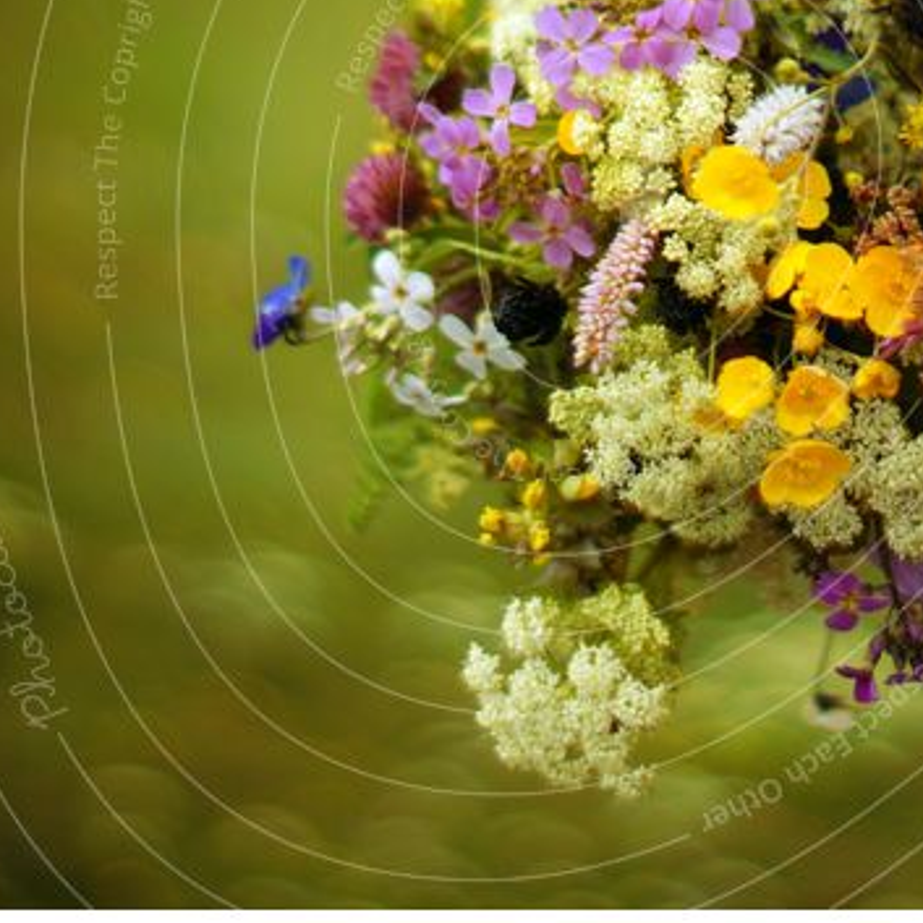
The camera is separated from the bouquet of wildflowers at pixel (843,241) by 531 millimetres.
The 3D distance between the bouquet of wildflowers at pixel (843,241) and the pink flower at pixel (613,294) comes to 56 millimetres.
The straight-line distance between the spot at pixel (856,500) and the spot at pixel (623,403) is 64 millimetres.
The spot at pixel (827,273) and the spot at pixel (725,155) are 35 millimetres apart.
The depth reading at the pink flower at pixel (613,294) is 516 millimetres.
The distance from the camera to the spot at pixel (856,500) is 546 millimetres.
